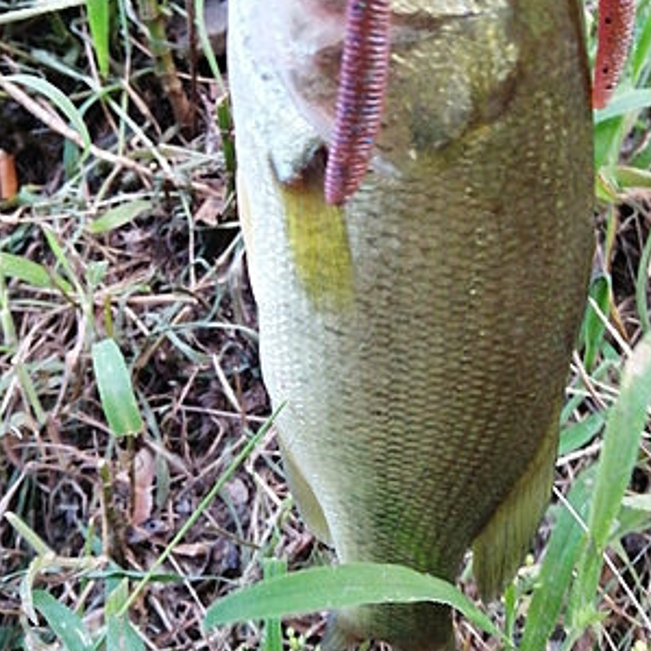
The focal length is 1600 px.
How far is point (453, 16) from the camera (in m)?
0.309
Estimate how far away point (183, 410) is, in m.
0.495
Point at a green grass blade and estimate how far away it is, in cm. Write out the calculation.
Location: (342, 593)
Opposite edges: (210, 608), (460, 591)
Apparent span = √((460 − 210)² + (608 − 591)²) = 251 px
Physical span ≈ 5.2 cm
Distance from the camera = focal length × physical span / apparent span = 1600 × 5.2 / 251 = 33.1 cm
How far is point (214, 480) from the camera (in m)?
0.486
